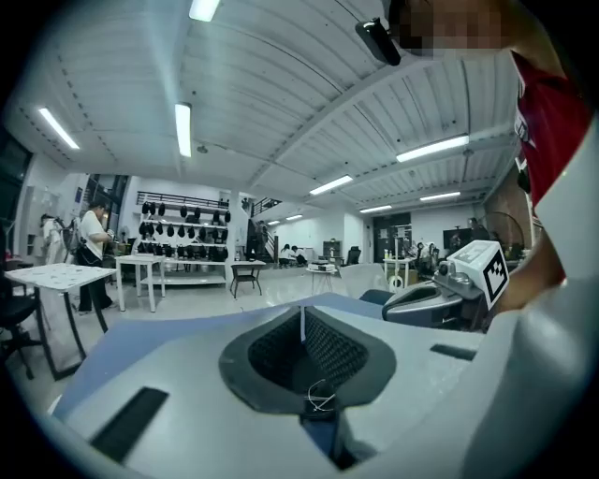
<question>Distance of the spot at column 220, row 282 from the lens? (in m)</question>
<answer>2.88 m or so.</answer>
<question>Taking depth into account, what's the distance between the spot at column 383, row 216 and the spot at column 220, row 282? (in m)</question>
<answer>Straight line: 5.55 m.</answer>
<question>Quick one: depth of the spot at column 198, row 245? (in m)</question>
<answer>It's roughly 2.69 m from the lens.</answer>
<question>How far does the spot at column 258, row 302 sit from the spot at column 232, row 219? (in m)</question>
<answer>Roughly 2.04 m.</answer>
